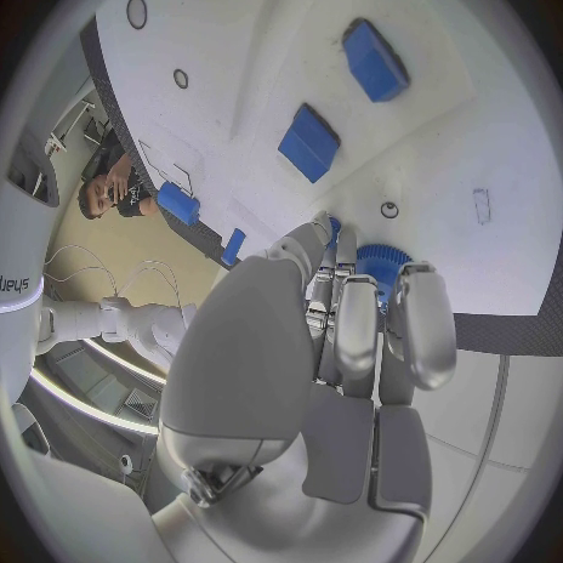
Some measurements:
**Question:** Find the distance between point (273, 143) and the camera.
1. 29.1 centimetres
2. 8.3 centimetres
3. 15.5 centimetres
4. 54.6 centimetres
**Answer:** 2.

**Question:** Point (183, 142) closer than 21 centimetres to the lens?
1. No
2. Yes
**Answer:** 2.

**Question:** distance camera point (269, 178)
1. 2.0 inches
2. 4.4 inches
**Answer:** 2.

